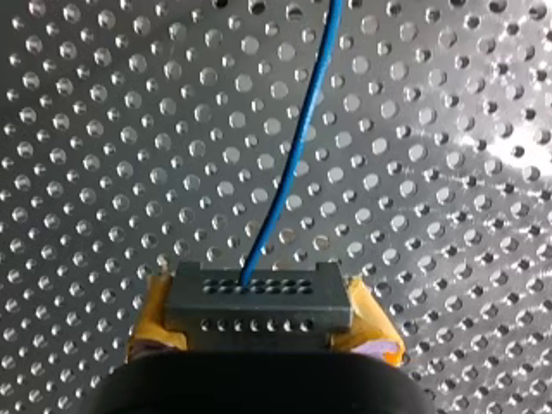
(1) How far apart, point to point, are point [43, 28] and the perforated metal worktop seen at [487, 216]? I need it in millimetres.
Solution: 266 millimetres
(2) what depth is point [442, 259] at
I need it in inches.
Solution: 11.7 inches
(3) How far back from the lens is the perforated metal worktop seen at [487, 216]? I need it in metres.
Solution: 0.292 metres
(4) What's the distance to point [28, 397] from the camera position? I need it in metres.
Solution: 0.331 metres
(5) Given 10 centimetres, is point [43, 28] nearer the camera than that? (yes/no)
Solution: no
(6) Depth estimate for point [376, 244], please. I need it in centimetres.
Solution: 29.8 centimetres
